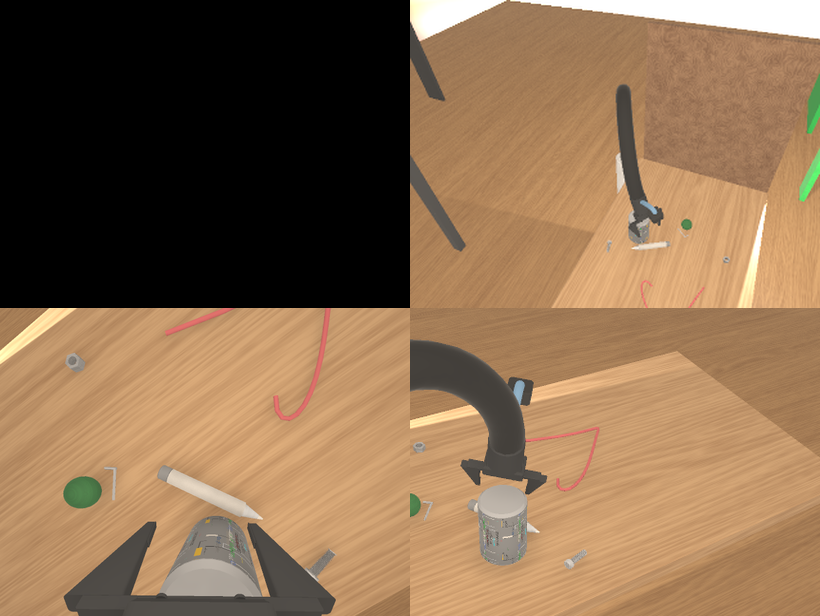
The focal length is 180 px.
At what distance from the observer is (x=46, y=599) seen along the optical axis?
0.819ft

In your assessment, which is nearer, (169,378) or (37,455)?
(169,378)

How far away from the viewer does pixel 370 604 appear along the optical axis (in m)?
0.203

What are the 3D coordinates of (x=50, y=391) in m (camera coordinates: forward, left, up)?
(0.254, 0.221, 0.101)

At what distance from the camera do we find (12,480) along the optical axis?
0.259 m

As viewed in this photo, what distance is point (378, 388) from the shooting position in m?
0.205

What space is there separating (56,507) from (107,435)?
0.126 metres

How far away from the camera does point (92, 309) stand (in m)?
0.248

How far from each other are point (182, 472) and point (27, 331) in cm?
30.8

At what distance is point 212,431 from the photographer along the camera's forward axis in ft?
0.743

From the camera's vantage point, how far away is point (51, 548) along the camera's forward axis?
250mm

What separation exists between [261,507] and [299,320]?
23.1 cm

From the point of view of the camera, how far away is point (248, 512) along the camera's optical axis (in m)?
0.205

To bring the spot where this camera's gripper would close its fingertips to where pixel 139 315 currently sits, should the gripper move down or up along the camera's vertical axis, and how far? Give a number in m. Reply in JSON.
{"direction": "up", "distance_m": 0.247}

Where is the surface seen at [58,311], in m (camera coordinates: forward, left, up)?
(0.254, 0.209, 0.215)

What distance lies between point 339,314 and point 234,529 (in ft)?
0.913

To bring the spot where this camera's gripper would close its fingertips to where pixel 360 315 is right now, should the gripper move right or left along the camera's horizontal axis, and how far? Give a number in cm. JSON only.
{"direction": "right", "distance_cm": 18.5}

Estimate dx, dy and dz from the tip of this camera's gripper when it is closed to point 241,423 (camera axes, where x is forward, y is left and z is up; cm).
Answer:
(8.2, -4.8, 9.8)

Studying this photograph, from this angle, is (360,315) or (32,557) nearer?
(360,315)

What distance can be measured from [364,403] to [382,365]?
4.7 centimetres

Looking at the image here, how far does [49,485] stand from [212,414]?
249 millimetres

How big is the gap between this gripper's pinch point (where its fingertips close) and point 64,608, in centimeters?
26.7

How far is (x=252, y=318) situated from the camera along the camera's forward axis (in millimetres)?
223

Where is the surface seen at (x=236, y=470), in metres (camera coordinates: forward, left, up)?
(0.222, -0.040, -0.010)
